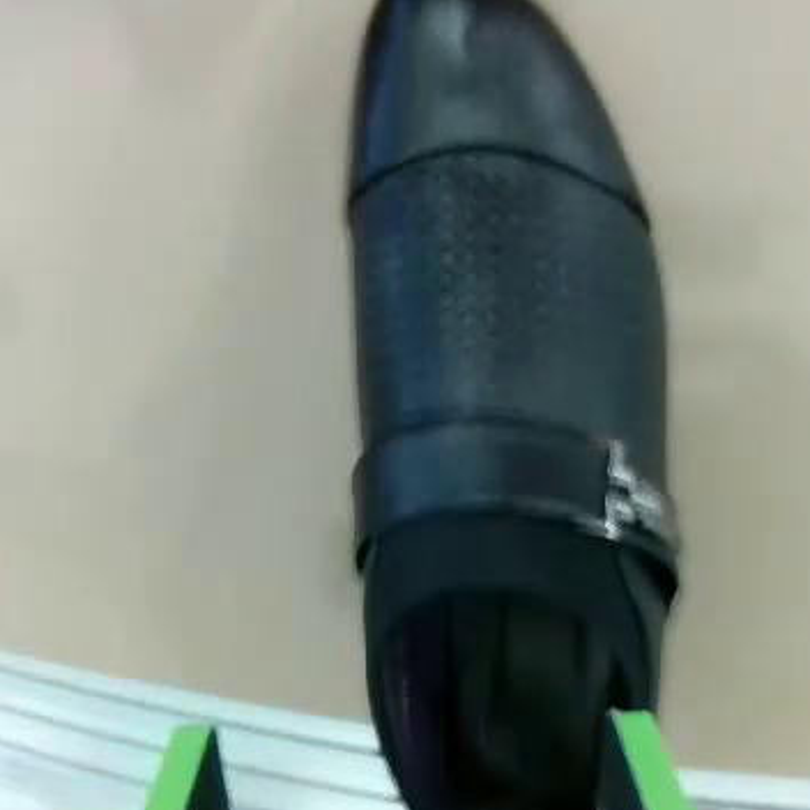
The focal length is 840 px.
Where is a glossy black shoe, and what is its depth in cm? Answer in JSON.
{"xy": [512, 495], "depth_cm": 18.1}
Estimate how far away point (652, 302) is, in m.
0.218
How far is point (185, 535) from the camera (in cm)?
29.7
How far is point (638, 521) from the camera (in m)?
0.189
